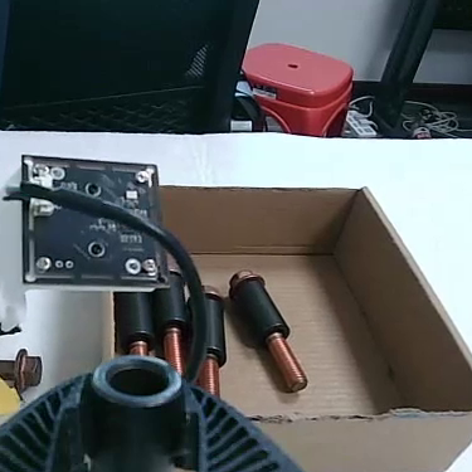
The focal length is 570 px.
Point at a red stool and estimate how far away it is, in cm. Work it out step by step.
Pixel: (301, 87)
Endpoints: (247, 79), (349, 102)
Size in pixels = sqrt((349 - 247)^2 + (102 - 79)^2) = 105 px
Real size: about 26.0 cm
Depth = focal length * real size / size in pixels = 570 * 26.0 / 105 = 141.1 cm
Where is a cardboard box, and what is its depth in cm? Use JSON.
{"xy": [397, 399], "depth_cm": 27.5}
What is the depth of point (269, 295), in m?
0.32
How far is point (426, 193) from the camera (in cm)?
41.5
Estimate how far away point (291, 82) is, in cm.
130.4
